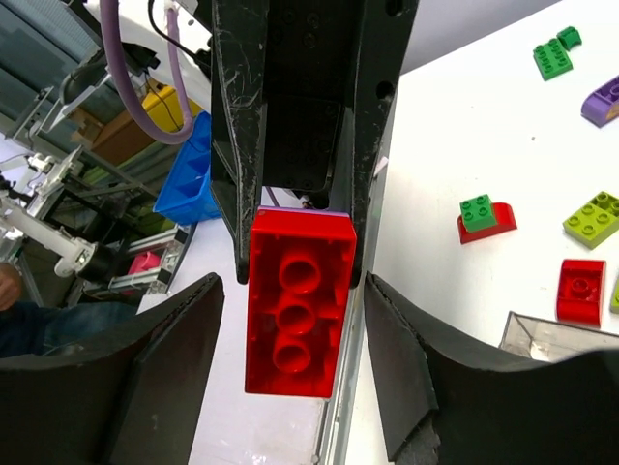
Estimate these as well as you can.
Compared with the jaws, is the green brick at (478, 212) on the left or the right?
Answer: Right, I think.
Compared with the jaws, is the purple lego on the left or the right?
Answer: Right, I think.
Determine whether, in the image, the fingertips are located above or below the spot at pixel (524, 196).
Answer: The fingertips appear below the spot at pixel (524, 196) in the image.
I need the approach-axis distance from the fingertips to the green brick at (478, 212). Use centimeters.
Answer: 20.5 cm or so.
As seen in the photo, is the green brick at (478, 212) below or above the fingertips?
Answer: In the photo, the green brick at (478, 212) is above the fingertips.
